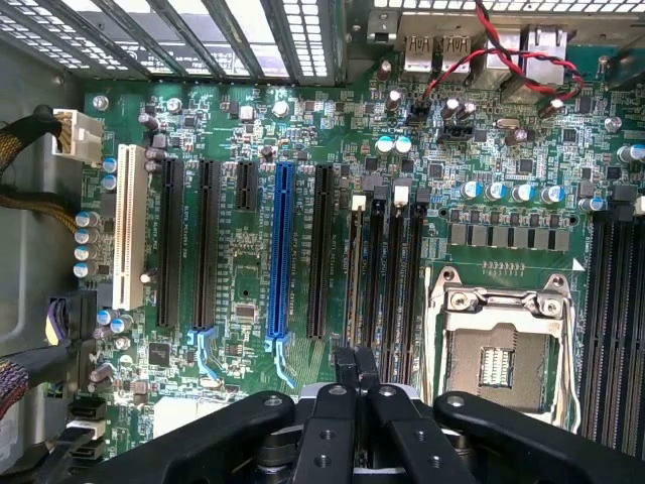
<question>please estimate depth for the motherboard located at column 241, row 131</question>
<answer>Around 213 millimeters</answer>
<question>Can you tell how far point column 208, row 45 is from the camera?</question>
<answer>Around 174 millimeters</answer>
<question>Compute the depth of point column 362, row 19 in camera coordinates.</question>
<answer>Around 179 millimeters</answer>
